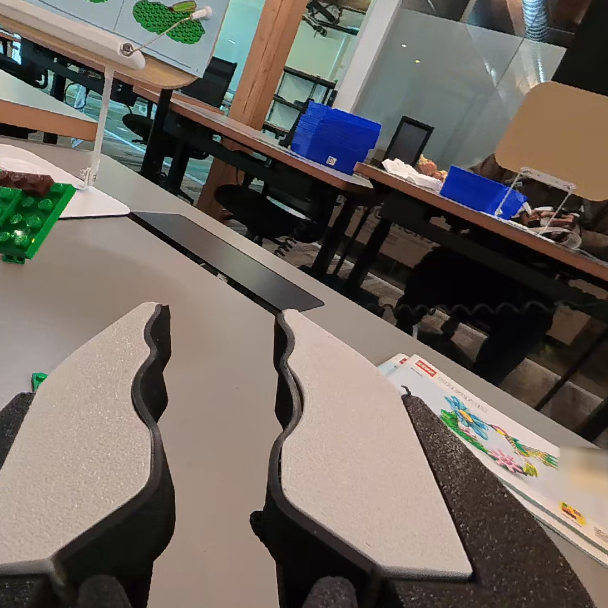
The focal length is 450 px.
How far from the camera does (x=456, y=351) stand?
2.340 metres

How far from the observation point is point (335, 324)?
0.499m

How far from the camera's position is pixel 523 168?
1.542 m

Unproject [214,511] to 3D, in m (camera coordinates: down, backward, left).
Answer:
(0.100, -0.201, 0.043)

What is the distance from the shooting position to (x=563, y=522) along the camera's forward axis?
33.1cm

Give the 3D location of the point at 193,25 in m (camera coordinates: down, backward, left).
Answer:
(-0.275, -0.465, 0.116)

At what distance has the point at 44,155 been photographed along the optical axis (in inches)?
24.13

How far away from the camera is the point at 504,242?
5.382 ft

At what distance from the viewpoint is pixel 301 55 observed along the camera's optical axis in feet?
14.036

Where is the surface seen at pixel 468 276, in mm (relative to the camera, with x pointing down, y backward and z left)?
(-79, -1719, -544)

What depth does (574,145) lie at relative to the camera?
57.64 inches

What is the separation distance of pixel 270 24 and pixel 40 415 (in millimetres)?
3142

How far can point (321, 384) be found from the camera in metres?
0.096
